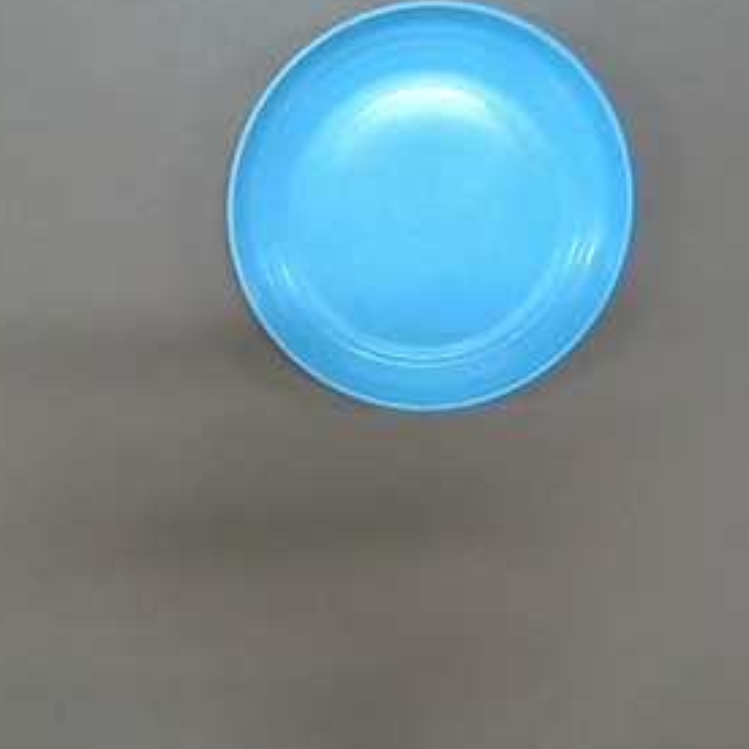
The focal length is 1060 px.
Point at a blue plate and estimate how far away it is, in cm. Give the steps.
Pixel: (428, 205)
Edges: (430, 1), (430, 407)
Apparent span = 407 - 1 = 406 px
True span ≈ 19.6 cm
Depth = focal length * true span / apparent span = 1060 * 19.6 / 406 = 51.2 cm
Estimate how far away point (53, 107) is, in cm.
51.8
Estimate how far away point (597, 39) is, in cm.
50.9
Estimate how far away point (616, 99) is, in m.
0.518
